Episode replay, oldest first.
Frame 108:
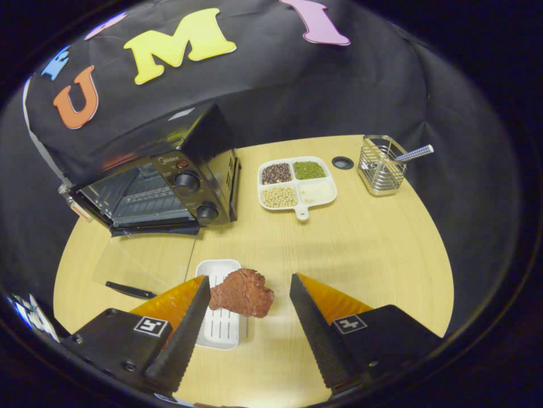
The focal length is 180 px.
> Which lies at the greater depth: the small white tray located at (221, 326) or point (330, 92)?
point (330, 92)
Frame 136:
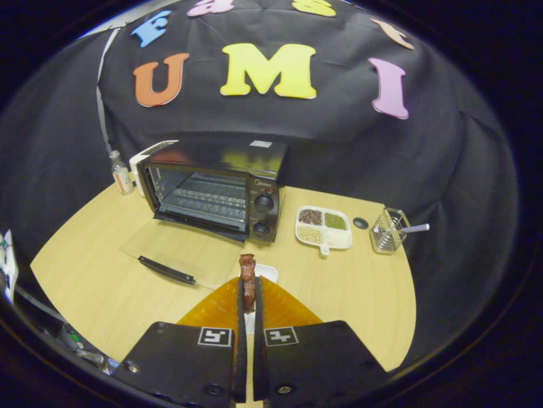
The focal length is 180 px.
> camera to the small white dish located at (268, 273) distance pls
33.0 cm
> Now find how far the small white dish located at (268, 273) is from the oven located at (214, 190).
31.2 cm
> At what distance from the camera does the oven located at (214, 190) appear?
51.1 cm
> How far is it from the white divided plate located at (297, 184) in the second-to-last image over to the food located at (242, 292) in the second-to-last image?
26.2 cm
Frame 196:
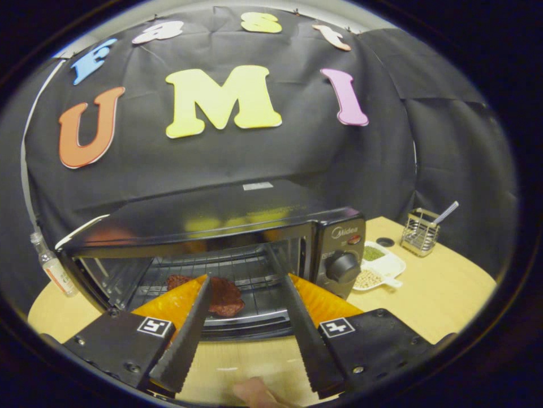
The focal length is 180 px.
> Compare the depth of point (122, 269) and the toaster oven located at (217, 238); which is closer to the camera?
the toaster oven located at (217, 238)
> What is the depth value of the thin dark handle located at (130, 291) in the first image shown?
21.1 cm
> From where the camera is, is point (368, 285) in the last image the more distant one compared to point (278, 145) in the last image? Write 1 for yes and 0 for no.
0
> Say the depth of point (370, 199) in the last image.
66.9 cm
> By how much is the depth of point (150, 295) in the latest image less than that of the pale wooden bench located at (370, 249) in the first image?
7.3 cm
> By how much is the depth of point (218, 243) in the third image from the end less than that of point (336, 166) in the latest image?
27.1 cm
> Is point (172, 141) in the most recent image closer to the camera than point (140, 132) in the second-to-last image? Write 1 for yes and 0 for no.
1
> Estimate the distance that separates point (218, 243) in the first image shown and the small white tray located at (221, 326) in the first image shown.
17.2 cm
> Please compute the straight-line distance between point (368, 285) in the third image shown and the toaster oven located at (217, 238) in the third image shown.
29.0 cm
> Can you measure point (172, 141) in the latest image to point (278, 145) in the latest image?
30.7 cm
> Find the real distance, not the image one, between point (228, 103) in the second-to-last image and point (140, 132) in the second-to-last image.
47.6 cm
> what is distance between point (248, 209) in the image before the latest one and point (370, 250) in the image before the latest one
34.7 cm
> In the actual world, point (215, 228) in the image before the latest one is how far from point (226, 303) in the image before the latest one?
34.3 cm
